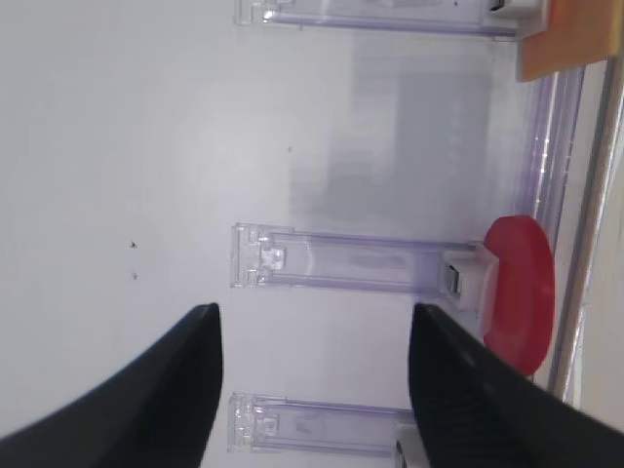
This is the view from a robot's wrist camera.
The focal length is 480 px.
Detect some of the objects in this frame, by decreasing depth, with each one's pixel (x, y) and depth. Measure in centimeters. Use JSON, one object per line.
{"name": "clear plastic rail", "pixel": [256, 423], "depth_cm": 31.6}
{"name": "clear plastic rail", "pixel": [262, 255], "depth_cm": 29.2}
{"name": "white plastic slider", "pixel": [469, 279], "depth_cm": 24.8}
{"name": "orange wooden block", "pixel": [580, 32], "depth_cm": 19.3}

